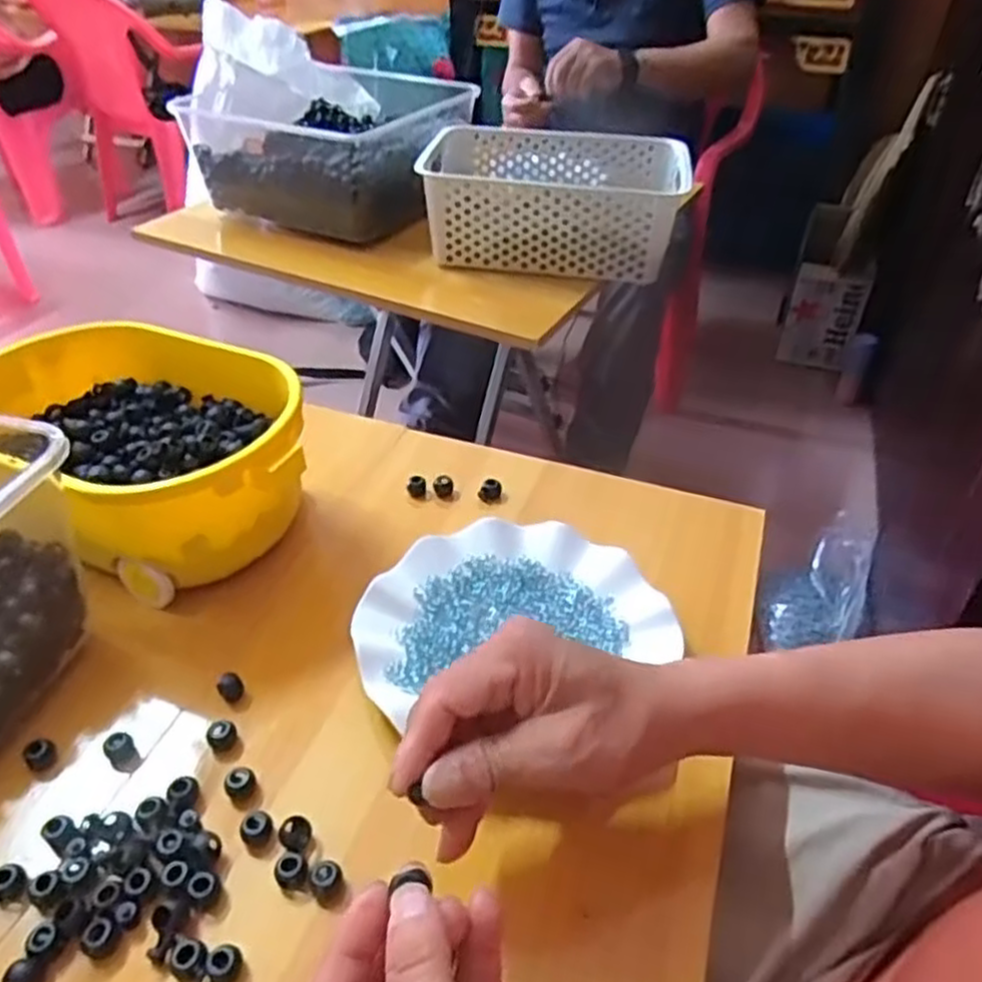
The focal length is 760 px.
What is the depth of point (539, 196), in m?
0.89
